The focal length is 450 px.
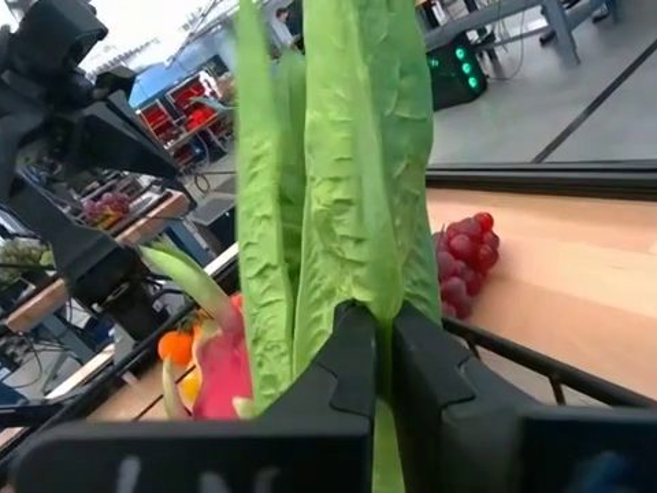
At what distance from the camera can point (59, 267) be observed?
496mm

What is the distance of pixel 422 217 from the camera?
108 millimetres

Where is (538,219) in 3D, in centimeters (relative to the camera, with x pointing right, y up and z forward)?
(17.7, 2.2, 36.7)

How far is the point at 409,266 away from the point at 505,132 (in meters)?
2.90

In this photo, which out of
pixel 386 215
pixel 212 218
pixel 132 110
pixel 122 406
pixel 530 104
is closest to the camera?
pixel 386 215

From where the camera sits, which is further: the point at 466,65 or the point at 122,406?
the point at 466,65

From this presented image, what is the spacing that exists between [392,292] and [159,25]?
4767 millimetres

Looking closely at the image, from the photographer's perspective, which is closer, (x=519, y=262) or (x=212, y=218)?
(x=519, y=262)

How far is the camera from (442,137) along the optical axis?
322.5cm

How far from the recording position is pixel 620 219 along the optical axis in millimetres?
311

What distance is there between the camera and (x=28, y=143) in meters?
0.29

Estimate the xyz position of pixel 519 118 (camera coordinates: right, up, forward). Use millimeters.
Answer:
(1205, 806, 2747)

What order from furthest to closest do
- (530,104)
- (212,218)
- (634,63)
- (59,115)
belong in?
(530,104), (634,63), (212,218), (59,115)

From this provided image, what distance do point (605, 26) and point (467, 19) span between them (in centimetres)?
100.5

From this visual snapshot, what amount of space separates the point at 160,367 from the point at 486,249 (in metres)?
0.43

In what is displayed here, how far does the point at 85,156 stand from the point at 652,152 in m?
2.10

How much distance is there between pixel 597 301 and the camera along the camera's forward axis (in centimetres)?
26.6

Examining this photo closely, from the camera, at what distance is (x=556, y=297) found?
11.35 inches

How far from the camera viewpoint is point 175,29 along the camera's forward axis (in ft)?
13.58

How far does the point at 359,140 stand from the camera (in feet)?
0.33

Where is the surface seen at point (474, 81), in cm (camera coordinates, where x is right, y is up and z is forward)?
(112.7, 127.3, 337.2)

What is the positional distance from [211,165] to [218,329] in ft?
14.59

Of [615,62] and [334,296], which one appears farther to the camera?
[615,62]
